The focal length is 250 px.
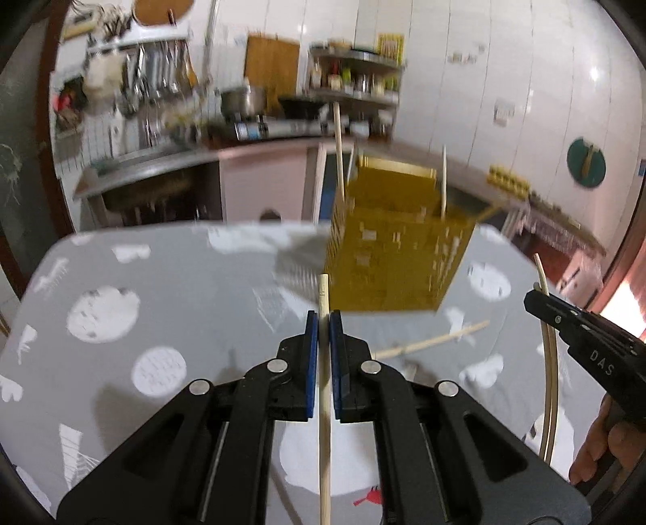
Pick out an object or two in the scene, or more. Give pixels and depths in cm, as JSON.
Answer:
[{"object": "grey patterned tablecloth", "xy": [182, 291], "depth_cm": 27.7}, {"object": "wooden chopstick", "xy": [324, 408], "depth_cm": 10.3}, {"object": "yellow perforated utensil holder", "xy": [398, 259], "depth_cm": 25.6}]

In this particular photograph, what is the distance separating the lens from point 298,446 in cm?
16.1

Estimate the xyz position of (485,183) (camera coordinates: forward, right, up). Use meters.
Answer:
(1.102, 0.880, 0.402)

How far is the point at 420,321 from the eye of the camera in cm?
29.3

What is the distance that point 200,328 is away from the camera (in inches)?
9.49

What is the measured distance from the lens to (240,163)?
102.2cm

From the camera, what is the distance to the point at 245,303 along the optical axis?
0.925 feet

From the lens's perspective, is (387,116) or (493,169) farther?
(387,116)

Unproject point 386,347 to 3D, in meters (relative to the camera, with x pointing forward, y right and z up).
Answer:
(0.257, 0.070, -0.099)

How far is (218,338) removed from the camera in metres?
0.236

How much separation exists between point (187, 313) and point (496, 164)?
1908mm

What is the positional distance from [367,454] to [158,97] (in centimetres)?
149.0

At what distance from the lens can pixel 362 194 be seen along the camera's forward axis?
29.1 centimetres

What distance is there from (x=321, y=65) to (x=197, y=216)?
4.769 ft

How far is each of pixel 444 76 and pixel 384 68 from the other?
1.603ft

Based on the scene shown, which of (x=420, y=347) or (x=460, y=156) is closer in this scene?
(x=420, y=347)

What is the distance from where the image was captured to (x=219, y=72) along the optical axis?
109.2cm

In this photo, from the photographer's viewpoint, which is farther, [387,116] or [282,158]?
[387,116]
